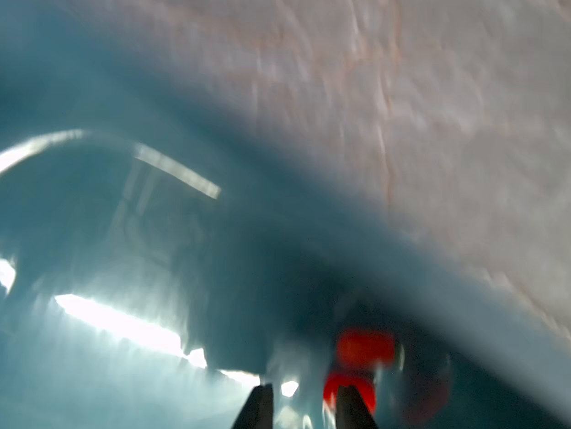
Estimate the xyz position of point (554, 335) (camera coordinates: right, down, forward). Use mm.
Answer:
(104, 43, 110)

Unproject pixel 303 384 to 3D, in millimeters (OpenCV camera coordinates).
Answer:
(7, 55, 103)

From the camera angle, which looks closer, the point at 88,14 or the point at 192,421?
the point at 88,14

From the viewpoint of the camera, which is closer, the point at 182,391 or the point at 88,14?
the point at 88,14

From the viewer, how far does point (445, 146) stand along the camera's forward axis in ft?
0.299

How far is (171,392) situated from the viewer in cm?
10.0

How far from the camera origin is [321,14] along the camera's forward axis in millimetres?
81

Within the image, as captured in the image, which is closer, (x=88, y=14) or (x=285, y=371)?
(x=88, y=14)

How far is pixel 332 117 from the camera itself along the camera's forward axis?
0.086 metres

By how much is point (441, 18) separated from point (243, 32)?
53 mm

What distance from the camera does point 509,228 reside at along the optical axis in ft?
0.325

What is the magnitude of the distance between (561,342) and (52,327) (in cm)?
17.7

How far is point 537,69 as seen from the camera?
0.293 ft

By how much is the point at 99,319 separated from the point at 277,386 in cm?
6.0

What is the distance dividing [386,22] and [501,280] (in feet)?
0.285

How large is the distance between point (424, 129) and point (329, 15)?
1.54 inches

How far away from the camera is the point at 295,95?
3.31 inches

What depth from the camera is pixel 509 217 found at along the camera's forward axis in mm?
98

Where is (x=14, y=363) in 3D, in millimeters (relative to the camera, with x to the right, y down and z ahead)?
(-79, 41, 92)

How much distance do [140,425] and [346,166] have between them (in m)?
0.103

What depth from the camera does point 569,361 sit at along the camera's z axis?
0.114m
